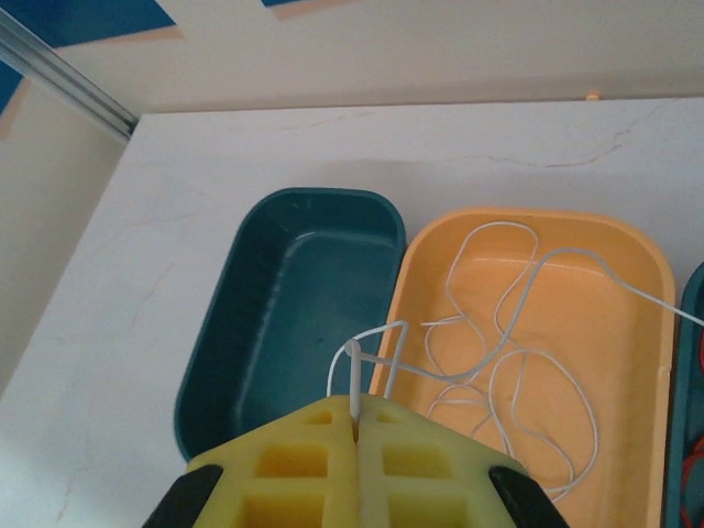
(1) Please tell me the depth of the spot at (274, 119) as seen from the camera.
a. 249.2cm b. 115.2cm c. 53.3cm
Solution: c
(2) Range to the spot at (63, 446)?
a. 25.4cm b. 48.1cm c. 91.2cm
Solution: b
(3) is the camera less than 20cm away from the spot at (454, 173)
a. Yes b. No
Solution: b
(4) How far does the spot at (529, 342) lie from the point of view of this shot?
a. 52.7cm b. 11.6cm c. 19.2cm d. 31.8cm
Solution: d
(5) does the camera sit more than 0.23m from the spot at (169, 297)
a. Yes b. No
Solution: a
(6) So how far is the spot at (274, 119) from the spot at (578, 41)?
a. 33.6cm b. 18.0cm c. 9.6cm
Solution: a
